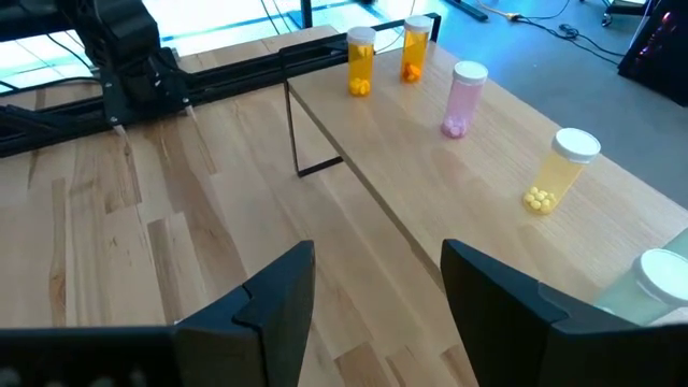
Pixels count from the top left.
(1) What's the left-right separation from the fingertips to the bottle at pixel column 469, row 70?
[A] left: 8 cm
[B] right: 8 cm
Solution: B
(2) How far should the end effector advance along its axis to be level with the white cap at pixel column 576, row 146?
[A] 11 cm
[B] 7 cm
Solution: A
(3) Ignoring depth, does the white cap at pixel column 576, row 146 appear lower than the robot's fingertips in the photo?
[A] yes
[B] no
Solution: B
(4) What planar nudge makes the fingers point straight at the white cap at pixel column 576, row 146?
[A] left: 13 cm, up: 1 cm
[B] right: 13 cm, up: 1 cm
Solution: B
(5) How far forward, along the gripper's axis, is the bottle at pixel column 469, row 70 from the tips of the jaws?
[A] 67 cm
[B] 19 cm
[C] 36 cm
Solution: B
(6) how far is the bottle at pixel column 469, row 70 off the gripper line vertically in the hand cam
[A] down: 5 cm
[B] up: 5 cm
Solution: B
